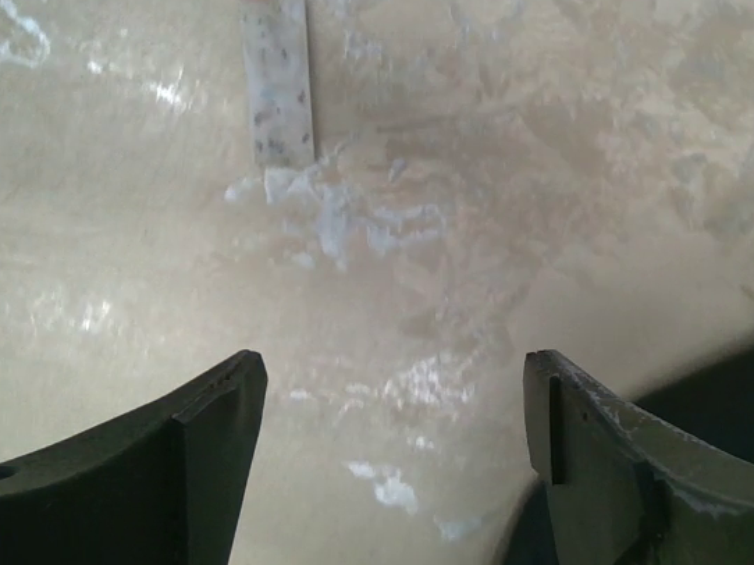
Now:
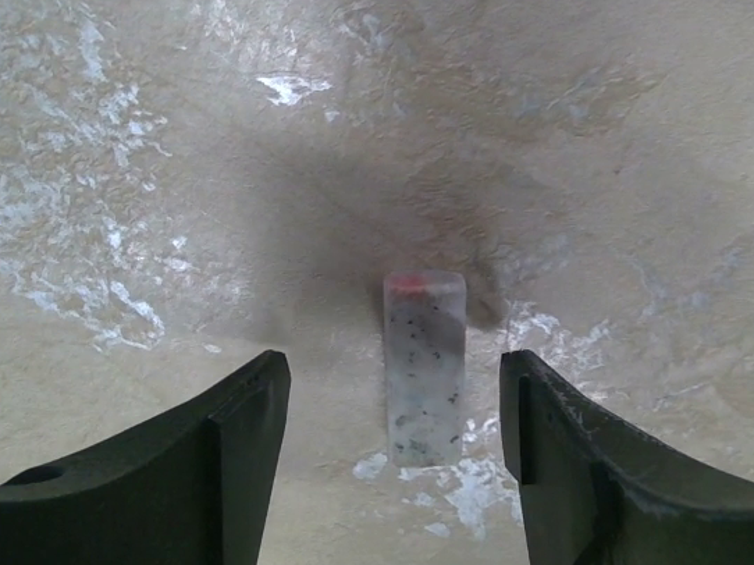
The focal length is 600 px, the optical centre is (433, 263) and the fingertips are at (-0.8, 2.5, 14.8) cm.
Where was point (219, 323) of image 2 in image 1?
[99, 42]
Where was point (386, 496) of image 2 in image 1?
[255, 222]
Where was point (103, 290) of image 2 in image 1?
out of view
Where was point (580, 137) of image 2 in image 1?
out of view
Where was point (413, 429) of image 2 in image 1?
[270, 126]
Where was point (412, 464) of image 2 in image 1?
[271, 162]
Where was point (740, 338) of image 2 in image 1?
[536, 72]
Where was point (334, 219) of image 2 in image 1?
out of view
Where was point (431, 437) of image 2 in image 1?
[286, 135]
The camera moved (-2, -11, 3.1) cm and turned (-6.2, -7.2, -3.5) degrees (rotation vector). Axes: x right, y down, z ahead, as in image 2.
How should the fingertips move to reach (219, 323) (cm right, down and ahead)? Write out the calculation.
Same point in image 1: (99, 42)
Lens distortion: small
With the camera's turn undone = (99, 42) rotated by (6.2, 7.2, 3.5) degrees = (194, -37)
Parallax in y = -37 − 323 = -360 px
Pixels from centre = -37 − 263 = -300 px
Depth = (focal length × move down − pixels from centre × move ahead) ÷ parallax = (600 × (-11) − (-300) × 3.1) ÷ (-360) = (-6600 − (-930)) ÷ (-360) = -5670 ÷ (-360) = 15.8 cm
Right of the camera = (x − centre x) × depth ÷ focal length = (219 − 433) × 15.8 ÷ 600 = -5.6 cm
Down from the camera = (y − centre y) × depth ÷ focal length = (323 − 263) × 15.8 ÷ 600 = 1.6 cm
From the fingertips = (right, down, depth) − fingertips = (-5.6, 1.6, 15.8) − (-0.8, 2.5, 14.8) = (-4.8, -0.9, 1.0) cm
Would closing now pinch that exact spot? maybe
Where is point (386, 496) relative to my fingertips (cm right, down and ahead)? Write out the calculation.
Same point in image 1: (255, 222)
Lens distortion: small
With the camera's turn undone = (255, 222) rotated by (6.2, 7.2, 3.5) degrees = (337, 150)
Parallax in y = 150 − 496 = -346 px
Pixels from centre = 150 − 263 = -113 px
Depth = (focal length × move down − pixels from centre × move ahead) ÷ parallax = (600 × (-11) − (-113) × 3.1) ÷ (-346) = (-6600 − (-350.3)) ÷ (-346) = -6249.7 ÷ (-346) = 18.1 cm
Right of the camera = (x − centre x) × depth ÷ focal length = (386 − 433) × 18.1 ÷ 600 = -1.4 cm
Down from the camera = (y − centre y) × depth ÷ focal length = (496 − 263) × 18.1 ÷ 600 = 7.0 cm
From the fingertips = (right, down, depth) − fingertips = (-1.4, 7.0, 18.1) − (-0.8, 2.5, 14.8) = (-0.6, 4.5, 3.3) cm
Would closing now pinch that exact spot? no
